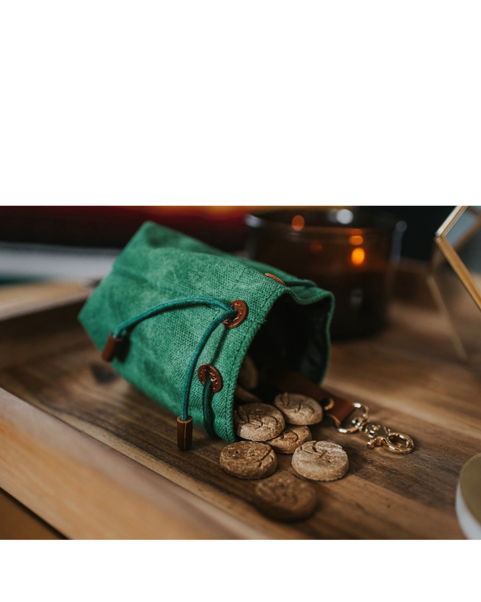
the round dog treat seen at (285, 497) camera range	0.285 meters.
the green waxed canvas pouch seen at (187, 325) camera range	0.329 meters.
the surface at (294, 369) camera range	0.377 meters.
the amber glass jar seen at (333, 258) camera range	0.435 meters.
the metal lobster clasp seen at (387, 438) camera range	0.333 meters.
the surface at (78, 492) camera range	0.287 meters.
